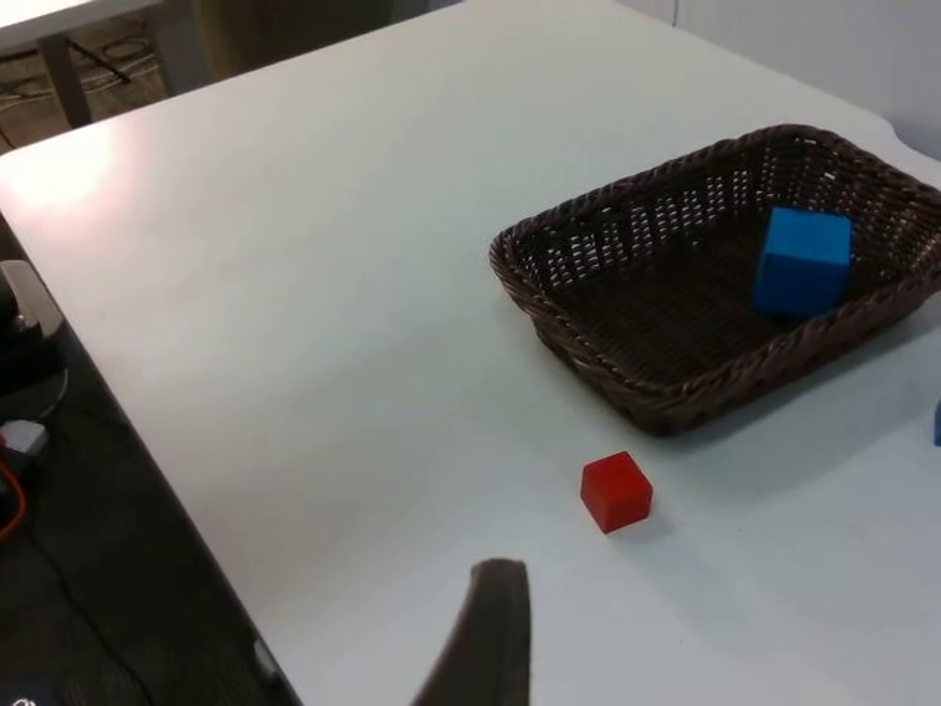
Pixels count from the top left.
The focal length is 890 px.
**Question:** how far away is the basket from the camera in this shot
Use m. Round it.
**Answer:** 0.52 m.

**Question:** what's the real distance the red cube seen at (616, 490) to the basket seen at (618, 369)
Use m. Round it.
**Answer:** 0.07 m.

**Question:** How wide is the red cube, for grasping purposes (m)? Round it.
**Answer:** 0.04 m.

